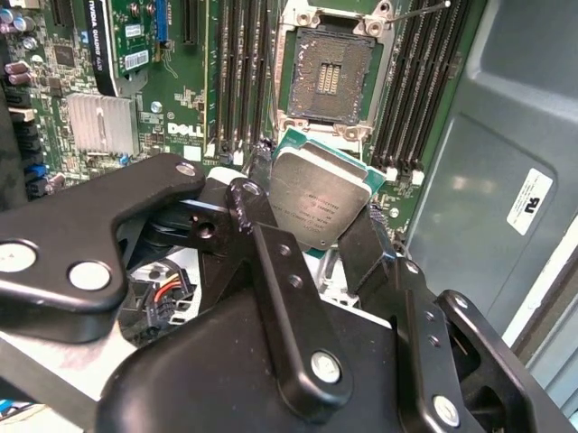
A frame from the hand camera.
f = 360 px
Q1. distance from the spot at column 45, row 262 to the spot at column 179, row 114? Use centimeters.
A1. Close to 22.0 centimeters.

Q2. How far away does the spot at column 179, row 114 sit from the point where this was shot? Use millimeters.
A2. About 261 millimeters.

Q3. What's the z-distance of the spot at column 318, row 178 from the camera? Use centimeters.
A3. 14.2 centimeters.

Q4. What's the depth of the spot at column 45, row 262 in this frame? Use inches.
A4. 2.4 inches.

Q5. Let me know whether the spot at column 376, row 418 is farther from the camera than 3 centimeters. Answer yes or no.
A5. Yes

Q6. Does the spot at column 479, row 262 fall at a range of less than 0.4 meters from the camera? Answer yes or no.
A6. Yes

